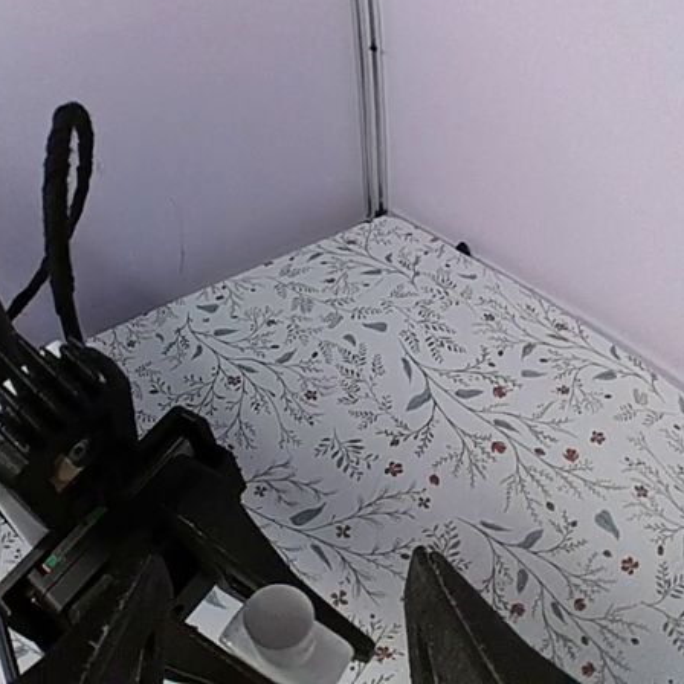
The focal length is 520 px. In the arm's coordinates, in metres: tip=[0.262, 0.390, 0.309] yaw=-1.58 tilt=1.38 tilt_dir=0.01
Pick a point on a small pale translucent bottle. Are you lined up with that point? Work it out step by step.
Small pale translucent bottle: pixel (277, 634)
Going straight down, the gripper lands at: (303, 638)
Offset right in the image ≈ -0.007 m
Offset up in the image ≈ 0.001 m
Image right, in the arm's axes = (cos(yaw), sin(yaw)) = (cos(-1.58), sin(-1.58)) = (-0.009, -1.000)
Image up, in the arm's axes = (-sin(yaw), cos(yaw)) = (1.000, -0.009)
Move = offset right × image right + offset up × image up = -0.007 × (-0.009, -1.000) + 0.001 × (1.000, -0.009) = (0.001, 0.007) m
Goal = tip + move = (0.262, 0.390) + (0.001, 0.007) = (0.263, 0.397) m
Length of the move = √(0.001² + 0.007²) = 0.007 m
Lined up (within 0.02 m)? 0.007 < 0.02, so yes
